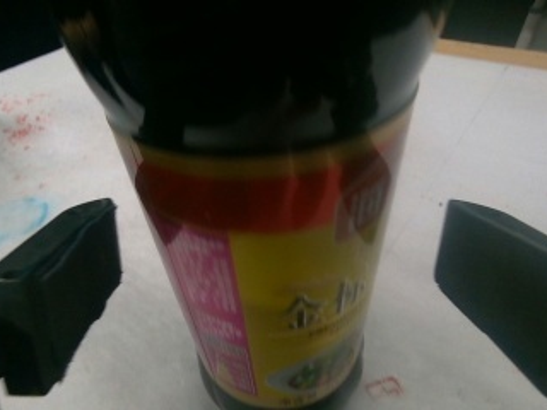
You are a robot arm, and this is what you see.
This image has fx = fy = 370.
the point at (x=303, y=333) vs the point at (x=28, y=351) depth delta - 3.3 centimeters.
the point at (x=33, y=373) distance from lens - 5.9 centimeters.
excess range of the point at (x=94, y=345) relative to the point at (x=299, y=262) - 9.3 centimeters.
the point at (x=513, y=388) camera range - 15.3 centimeters.
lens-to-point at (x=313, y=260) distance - 7.7 centimeters.
